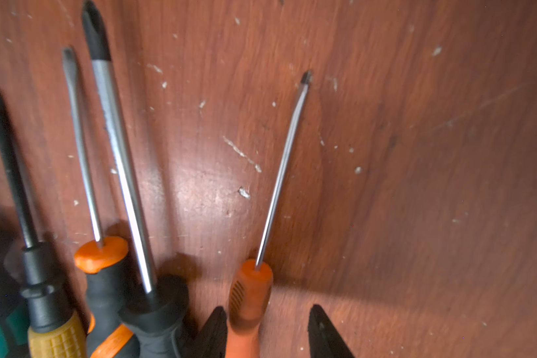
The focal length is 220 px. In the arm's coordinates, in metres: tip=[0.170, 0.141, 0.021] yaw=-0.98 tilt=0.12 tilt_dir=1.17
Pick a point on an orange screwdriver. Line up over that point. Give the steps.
Orange screwdriver: pixel (250, 300)
Going straight down, the gripper lands at: (275, 294)
Offset right in the image ≈ -0.009 m
Offset up in the image ≈ 0.011 m, ignoring height (the point only appears below the landing spot because of the viewpoint)
Image right, in the arm's axes = (cos(yaw), sin(yaw)) = (cos(-0.98), sin(-0.98)) = (0.557, -0.830)
Image up, in the arm's axes = (-sin(yaw), cos(yaw)) = (0.830, 0.557)
Move = offset right * image right + offset up * image up = -0.009 * (0.557, -0.830) + 0.011 * (0.830, 0.557) = (0.004, 0.014) m
New position = tip + move = (0.170, 0.141) + (0.004, 0.014) = (0.174, 0.155) m
Distance to move = sqrt(0.004^2 + 0.014^2) = 0.015 m
Already lined up (within 0.02 m)? 0.015 < 0.02, so yes
